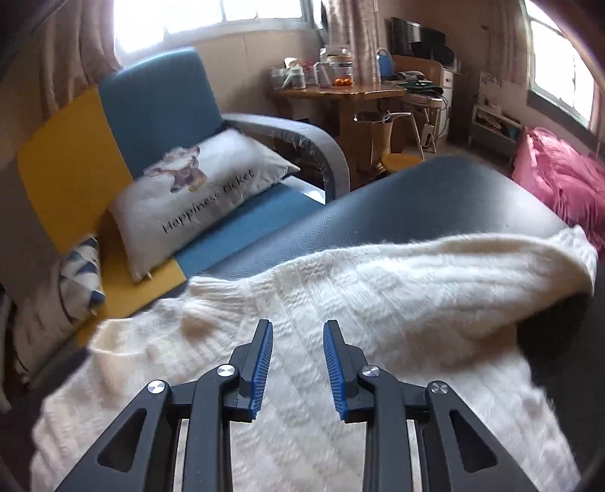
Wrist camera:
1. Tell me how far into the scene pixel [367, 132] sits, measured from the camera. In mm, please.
880mm, roughly.
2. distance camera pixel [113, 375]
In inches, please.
5.1in.
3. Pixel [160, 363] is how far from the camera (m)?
Its depth is about 0.144m.
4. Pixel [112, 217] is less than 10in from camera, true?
no
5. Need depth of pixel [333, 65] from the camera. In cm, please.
I'd estimate 81.1cm.
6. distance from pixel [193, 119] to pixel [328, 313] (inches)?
It comes to 31.4in.
